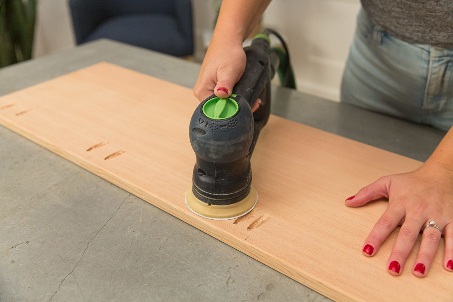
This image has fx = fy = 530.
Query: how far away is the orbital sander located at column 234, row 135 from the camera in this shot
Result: 81.5 cm, roughly.
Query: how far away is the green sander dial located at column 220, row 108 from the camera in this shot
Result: 83.9 cm, roughly.
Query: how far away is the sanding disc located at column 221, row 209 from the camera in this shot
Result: 89.6 cm, roughly.
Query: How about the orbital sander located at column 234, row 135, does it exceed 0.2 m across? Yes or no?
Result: no
